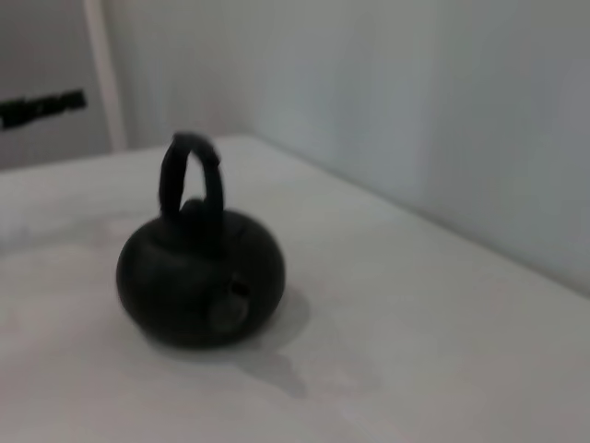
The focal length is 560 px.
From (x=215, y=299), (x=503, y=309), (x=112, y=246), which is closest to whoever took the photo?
(x=215, y=299)

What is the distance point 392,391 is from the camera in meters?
0.372

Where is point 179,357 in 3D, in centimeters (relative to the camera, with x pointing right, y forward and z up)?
(-9.0, 41.3, -9.9)

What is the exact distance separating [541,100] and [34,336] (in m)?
0.443

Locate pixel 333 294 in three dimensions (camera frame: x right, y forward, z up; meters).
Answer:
(0.028, 0.483, -0.062)

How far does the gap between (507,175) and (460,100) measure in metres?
0.083

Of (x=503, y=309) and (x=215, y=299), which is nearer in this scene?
(x=215, y=299)

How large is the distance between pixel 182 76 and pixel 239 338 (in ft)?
2.684

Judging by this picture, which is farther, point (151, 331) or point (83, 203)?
point (83, 203)

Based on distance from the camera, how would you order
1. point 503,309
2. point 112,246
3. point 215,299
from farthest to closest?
1. point 112,246
2. point 503,309
3. point 215,299

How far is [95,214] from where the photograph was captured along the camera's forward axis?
2.184ft

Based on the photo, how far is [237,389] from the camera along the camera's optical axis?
15.00 inches

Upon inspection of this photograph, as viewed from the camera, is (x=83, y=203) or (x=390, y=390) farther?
(x=83, y=203)

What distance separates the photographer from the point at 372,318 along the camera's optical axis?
0.448 meters

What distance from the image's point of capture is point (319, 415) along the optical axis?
356 millimetres

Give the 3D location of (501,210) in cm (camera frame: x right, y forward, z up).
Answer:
(18.3, 51.3, 1.1)

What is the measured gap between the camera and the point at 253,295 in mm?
394

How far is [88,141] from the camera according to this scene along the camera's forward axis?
1635 mm

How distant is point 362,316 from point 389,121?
250 mm

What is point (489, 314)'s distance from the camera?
0.448 m

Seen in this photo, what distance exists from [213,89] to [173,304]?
68.5cm

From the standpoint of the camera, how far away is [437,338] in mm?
422

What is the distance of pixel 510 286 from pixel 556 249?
49 millimetres
